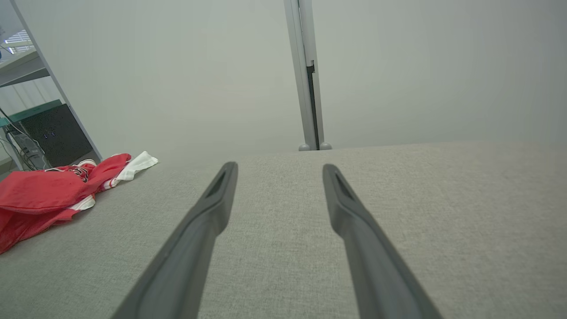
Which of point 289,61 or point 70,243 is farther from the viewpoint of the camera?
point 289,61

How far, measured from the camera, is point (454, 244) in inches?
7.81

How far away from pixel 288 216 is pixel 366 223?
8.01 inches

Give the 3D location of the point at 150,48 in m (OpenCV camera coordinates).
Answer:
(-0.424, -0.351, 0.675)

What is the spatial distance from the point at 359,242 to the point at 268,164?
347 millimetres

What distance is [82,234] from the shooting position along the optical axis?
31.4 cm

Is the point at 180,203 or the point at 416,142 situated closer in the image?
the point at 180,203

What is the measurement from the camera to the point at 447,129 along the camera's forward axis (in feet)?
1.966

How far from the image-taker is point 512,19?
0.446 metres

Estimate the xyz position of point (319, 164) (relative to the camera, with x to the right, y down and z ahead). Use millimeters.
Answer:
(64, 11, 378)

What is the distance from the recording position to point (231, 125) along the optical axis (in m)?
0.750

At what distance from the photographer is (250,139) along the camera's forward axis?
2.499ft

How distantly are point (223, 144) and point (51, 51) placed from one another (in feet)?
2.444

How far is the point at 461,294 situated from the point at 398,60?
1.791 ft

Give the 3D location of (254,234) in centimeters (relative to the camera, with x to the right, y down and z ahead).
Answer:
(-3.3, 9.0, 25.2)

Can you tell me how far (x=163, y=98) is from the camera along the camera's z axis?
2.487ft

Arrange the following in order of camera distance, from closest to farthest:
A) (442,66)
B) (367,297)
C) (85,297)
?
(367,297) → (85,297) → (442,66)

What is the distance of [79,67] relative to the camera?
0.768m

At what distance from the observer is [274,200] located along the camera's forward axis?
11.87 inches

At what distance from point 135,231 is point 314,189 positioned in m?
0.257

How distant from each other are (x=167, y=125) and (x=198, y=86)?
0.740 ft

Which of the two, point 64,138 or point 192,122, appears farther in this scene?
point 64,138

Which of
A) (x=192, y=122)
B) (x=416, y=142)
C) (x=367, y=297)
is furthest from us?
(x=192, y=122)
